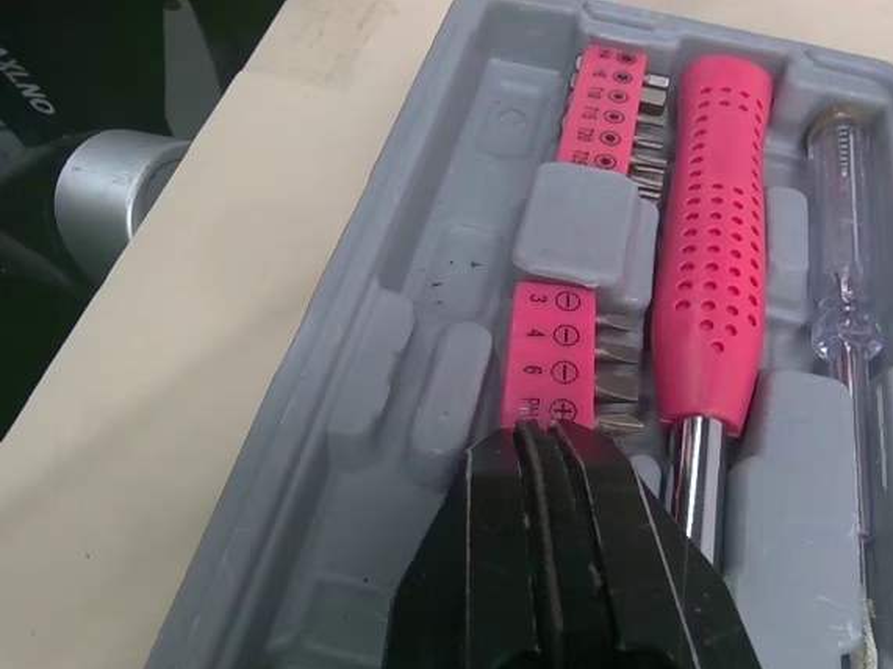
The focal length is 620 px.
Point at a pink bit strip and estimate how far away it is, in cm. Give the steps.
Pixel: (554, 366)
Opposite edges: (509, 354), (595, 354)
Span in pixels = 595 - 509 = 86 px
True span ~ 1.5 cm
Distance from the camera = focal length * true span / span in pixels = 620 * 1.5 / 86 = 10.8 cm
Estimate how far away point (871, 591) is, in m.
0.099
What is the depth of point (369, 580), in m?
0.097
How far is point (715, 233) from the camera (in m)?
0.125
